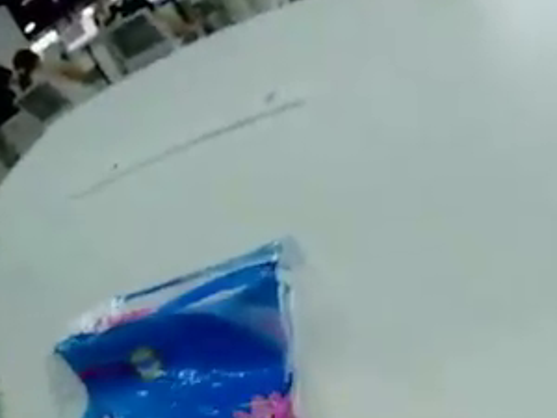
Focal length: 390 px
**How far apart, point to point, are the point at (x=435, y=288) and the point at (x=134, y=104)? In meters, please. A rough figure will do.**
0.63 m

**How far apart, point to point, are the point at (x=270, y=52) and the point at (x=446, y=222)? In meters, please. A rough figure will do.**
0.43 m

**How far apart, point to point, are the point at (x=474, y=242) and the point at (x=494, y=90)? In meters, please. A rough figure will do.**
0.16 m

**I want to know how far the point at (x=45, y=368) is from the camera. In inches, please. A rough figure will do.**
9 in

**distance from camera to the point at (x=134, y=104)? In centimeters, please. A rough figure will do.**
65 cm

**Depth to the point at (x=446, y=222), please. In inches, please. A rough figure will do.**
7 in

